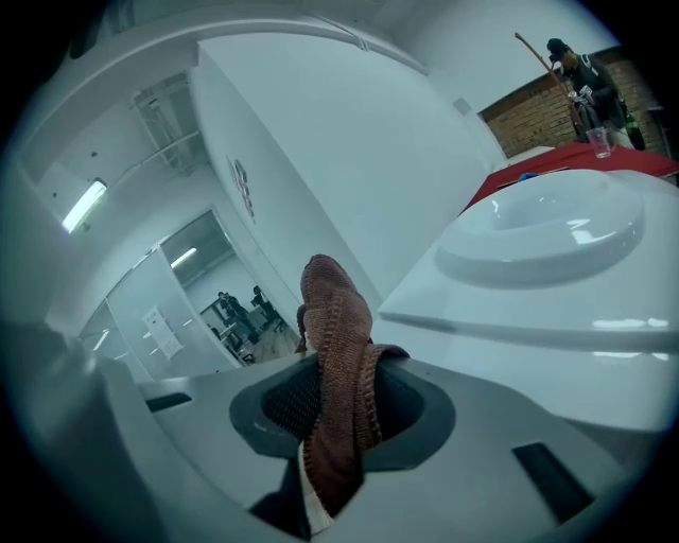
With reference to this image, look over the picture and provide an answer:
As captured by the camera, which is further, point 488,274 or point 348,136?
point 348,136

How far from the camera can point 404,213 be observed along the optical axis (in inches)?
15.72

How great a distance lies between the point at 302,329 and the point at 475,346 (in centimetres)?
10.3

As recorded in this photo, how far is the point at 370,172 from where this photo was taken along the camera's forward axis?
36.5 cm

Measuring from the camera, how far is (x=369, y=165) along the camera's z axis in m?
0.367

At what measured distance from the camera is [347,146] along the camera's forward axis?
0.345 metres

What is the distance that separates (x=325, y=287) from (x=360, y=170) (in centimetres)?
36.5

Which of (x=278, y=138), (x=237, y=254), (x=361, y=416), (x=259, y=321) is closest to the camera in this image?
(x=361, y=416)

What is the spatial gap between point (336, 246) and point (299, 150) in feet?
0.760

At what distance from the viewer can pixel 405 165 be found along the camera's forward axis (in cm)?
43.3

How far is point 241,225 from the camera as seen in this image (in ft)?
6.210

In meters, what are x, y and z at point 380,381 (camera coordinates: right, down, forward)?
(0.020, 0.060, 0.077)

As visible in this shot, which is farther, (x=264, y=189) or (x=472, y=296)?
(x=264, y=189)

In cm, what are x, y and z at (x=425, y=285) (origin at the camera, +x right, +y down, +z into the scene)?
(7.1, 1.1, 12.8)

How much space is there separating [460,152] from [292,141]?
41.50 inches

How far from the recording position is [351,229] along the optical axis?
1.063 ft

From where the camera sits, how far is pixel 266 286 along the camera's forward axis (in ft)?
6.502

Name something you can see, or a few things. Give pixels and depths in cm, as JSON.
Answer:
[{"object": "brown cloth", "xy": [336, 338], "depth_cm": 9.0}]
